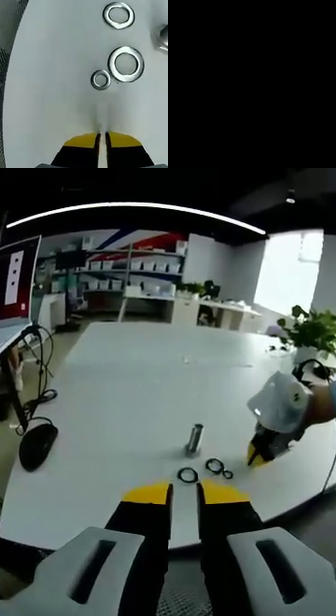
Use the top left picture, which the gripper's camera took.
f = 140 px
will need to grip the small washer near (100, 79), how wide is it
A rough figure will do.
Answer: 2 cm
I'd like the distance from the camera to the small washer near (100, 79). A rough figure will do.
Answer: 13 cm
